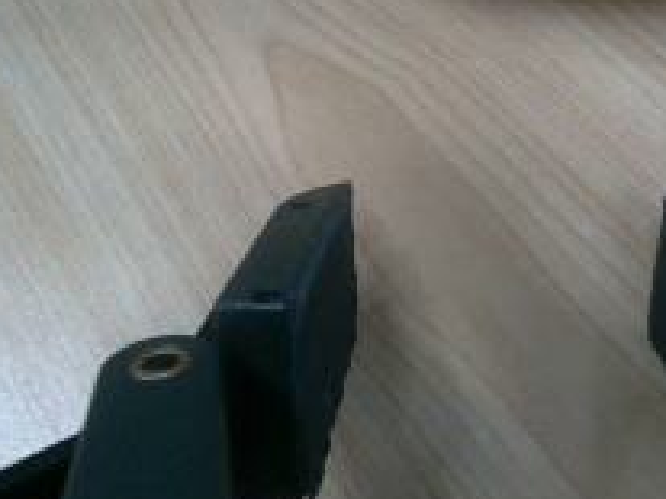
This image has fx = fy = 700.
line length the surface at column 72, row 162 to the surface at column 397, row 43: 64 millimeters
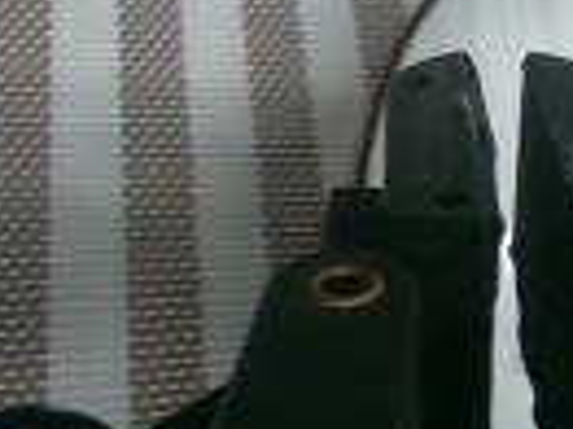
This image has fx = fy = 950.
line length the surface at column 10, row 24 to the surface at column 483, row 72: 83 millimeters
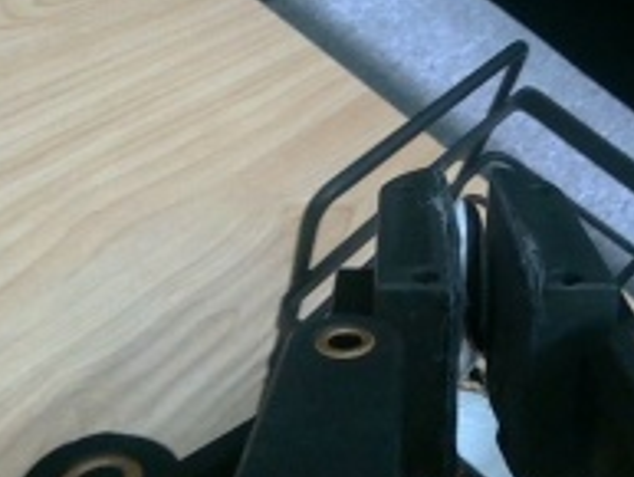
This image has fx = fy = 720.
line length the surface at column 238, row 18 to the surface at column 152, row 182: 111 millimeters
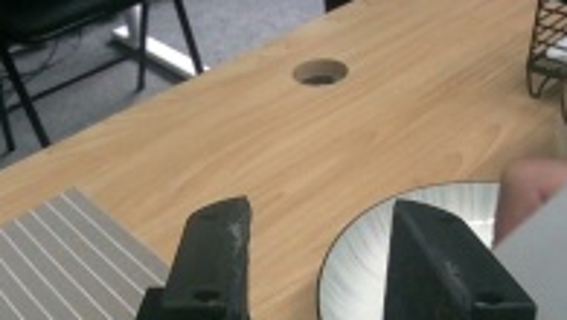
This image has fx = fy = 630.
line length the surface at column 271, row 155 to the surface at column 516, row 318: 414 millimeters
